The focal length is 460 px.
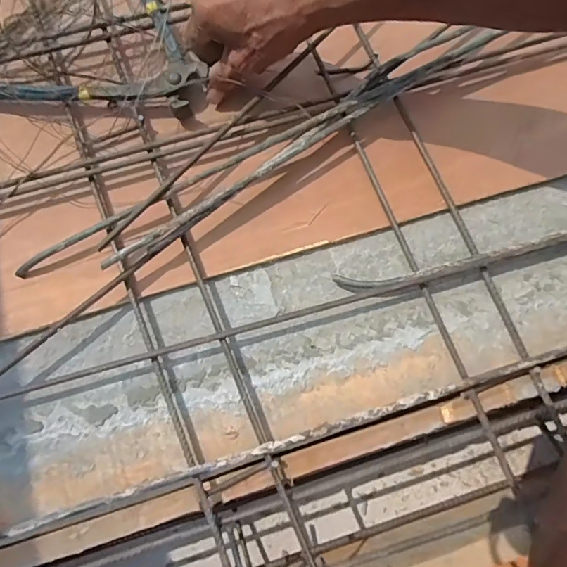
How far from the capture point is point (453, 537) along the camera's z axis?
0.351 meters

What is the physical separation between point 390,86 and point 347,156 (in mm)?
66

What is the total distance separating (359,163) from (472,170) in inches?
3.87

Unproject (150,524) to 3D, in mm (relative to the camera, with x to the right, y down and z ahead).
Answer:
(-93, 168, 328)

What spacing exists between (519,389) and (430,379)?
6.6 cm

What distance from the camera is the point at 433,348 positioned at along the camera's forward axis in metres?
0.371

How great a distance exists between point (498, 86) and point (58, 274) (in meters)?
0.420

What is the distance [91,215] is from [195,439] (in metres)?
0.201

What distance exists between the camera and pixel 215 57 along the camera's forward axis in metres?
0.378

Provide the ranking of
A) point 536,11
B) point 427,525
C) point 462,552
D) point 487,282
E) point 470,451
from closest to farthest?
point 536,11, point 462,552, point 487,282, point 427,525, point 470,451

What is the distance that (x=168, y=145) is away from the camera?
38.5 cm

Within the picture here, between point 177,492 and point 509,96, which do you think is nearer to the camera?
point 177,492

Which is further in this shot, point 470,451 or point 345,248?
point 470,451

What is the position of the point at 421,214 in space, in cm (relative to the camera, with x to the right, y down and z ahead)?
(11.5, -5.8, 39.1)

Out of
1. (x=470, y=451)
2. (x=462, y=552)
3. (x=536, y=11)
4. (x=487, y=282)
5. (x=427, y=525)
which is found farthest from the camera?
(x=470, y=451)

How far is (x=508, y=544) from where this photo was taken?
339mm

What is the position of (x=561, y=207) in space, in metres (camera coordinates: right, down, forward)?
(0.239, -0.067, 0.409)

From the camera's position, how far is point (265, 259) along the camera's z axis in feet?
1.228

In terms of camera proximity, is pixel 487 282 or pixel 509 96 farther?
pixel 509 96

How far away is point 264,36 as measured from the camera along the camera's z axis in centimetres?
32.7

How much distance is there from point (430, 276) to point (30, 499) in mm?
336

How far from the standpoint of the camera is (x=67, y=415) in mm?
349

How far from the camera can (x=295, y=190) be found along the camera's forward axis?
1.307ft
